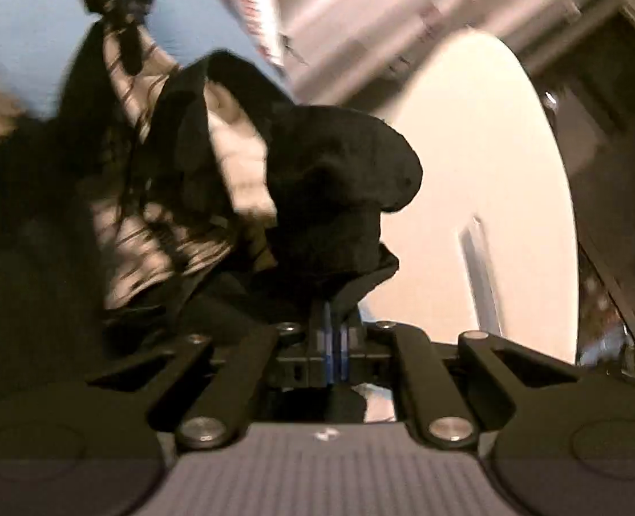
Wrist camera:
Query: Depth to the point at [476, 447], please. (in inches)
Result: ~2.4 in
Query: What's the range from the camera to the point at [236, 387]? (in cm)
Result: ~7.4 cm
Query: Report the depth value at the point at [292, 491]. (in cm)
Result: ~5.1 cm
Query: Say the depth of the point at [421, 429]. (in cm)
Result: ~6.3 cm
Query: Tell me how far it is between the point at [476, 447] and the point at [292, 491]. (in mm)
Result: ~30 mm
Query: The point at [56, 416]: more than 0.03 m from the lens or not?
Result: Yep
